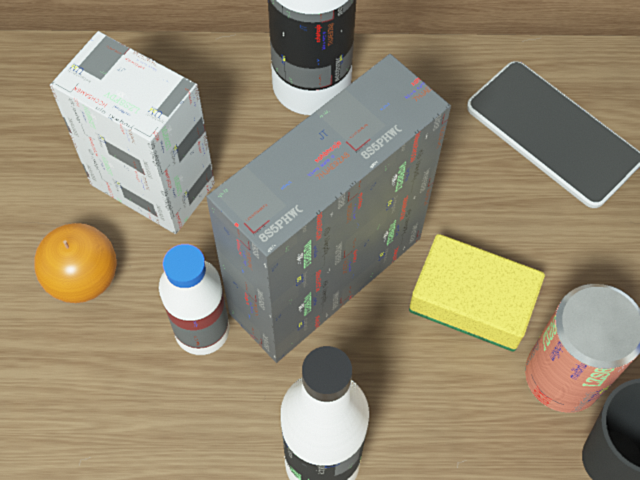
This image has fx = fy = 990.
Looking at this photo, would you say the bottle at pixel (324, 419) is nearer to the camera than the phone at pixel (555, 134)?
Yep
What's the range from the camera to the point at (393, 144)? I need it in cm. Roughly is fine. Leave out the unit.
68
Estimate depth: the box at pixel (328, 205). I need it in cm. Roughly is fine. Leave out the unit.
66
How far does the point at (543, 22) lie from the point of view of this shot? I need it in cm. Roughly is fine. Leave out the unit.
196
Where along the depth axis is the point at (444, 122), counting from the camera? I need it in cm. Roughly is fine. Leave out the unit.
71
